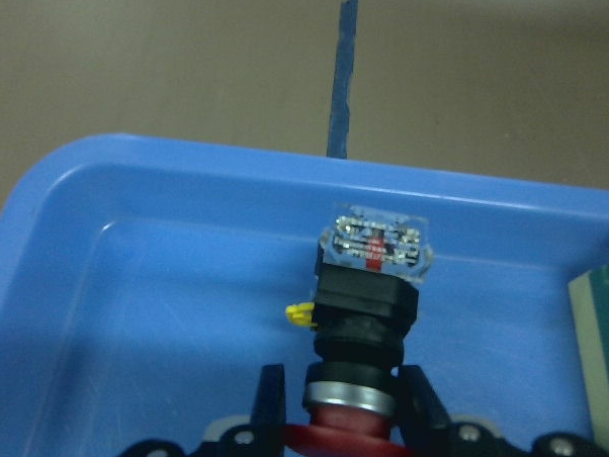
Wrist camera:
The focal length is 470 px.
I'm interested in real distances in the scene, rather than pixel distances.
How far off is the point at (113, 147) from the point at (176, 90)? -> 8.3 cm
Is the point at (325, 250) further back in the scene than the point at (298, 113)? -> no
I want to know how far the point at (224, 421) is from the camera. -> 17.8 cm
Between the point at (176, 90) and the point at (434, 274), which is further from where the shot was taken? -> the point at (176, 90)
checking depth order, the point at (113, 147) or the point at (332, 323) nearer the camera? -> the point at (332, 323)
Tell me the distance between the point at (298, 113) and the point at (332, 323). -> 14.4 cm
